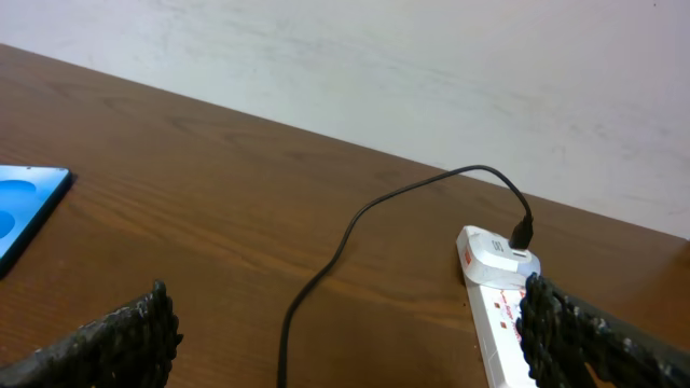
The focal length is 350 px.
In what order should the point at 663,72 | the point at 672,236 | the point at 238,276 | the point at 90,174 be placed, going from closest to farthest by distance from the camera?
the point at 238,276, the point at 90,174, the point at 663,72, the point at 672,236

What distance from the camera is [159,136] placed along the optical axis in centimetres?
48.7

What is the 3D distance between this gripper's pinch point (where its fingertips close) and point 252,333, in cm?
19.6

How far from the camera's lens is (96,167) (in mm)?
395

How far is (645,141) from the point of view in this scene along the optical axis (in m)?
0.543

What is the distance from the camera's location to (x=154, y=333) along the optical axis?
84 millimetres

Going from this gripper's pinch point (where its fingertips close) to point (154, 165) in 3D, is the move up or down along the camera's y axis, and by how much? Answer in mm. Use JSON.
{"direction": "up", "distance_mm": 68}

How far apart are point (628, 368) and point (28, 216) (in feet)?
1.311

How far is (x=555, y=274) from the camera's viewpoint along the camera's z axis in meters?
0.418

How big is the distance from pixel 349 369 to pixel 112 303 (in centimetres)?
18.3

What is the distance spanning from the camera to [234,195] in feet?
1.340

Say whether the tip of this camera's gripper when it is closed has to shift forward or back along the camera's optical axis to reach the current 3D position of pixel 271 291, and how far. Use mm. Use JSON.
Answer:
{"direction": "forward", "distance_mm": 207}

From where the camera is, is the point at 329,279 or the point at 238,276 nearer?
the point at 238,276

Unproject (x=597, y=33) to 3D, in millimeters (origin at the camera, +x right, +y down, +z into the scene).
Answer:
(359, -223, 487)

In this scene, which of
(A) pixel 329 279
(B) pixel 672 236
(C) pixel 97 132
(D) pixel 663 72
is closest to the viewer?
(A) pixel 329 279

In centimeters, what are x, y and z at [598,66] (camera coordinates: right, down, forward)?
(37.5, -18.4, 50.5)

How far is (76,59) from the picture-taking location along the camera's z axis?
24.31 inches

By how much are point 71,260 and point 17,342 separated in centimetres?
7.4

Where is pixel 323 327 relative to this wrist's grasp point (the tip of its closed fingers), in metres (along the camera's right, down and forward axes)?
(-0.014, 0.074, 0.189)

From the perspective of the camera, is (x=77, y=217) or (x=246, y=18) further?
(x=246, y=18)

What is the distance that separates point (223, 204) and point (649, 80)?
61.5 cm

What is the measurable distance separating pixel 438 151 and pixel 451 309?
1.089 feet

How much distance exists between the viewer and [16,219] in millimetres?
294

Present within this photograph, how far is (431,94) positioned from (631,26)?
277mm

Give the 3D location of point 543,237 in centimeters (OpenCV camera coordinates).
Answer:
(28.1, 6.3, 48.5)

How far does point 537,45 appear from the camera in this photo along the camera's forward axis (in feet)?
1.653

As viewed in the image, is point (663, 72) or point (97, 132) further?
point (663, 72)
